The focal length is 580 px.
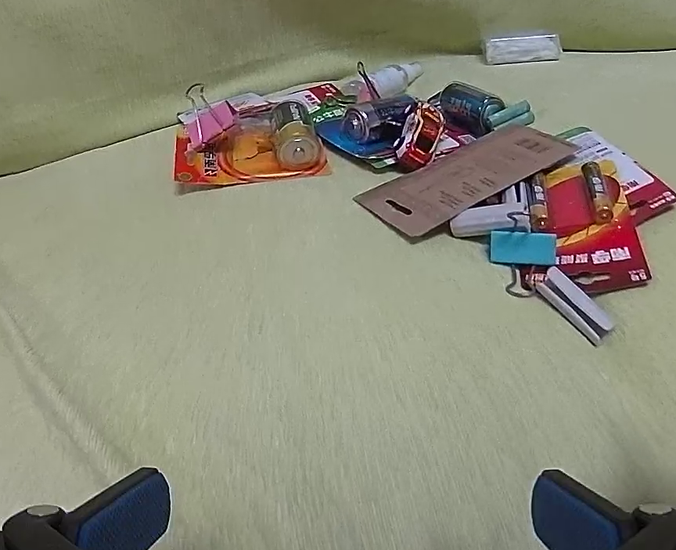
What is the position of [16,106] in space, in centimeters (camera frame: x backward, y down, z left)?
(-51.4, -17.7, 32.3)

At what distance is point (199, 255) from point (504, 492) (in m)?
0.23

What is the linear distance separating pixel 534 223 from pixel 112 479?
0.28 metres

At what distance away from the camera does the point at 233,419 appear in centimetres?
25.1

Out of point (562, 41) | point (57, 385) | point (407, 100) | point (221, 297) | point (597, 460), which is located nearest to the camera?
point (597, 460)

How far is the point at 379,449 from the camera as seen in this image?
0.23 m

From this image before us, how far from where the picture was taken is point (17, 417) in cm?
26.1

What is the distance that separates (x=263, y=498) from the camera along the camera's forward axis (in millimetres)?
217

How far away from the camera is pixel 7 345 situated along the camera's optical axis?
12.05 inches

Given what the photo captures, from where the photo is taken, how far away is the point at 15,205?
467mm

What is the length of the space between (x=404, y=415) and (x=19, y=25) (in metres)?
0.52

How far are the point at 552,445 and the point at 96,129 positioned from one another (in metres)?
0.51

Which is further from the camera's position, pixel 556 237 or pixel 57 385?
pixel 556 237

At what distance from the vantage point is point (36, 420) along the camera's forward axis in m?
0.26

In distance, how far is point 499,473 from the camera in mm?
222

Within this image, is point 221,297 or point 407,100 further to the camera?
point 407,100

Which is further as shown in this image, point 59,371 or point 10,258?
point 10,258

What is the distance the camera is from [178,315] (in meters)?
0.31

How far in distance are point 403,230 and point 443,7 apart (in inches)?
14.04

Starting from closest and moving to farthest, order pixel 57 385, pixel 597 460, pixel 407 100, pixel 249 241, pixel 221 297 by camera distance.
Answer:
pixel 597 460 < pixel 57 385 < pixel 221 297 < pixel 249 241 < pixel 407 100

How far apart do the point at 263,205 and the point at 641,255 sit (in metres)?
0.25

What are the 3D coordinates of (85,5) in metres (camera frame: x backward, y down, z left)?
(-0.488, -0.264, 0.242)

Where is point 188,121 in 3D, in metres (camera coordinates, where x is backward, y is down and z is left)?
(-0.445, -0.122, 0.117)
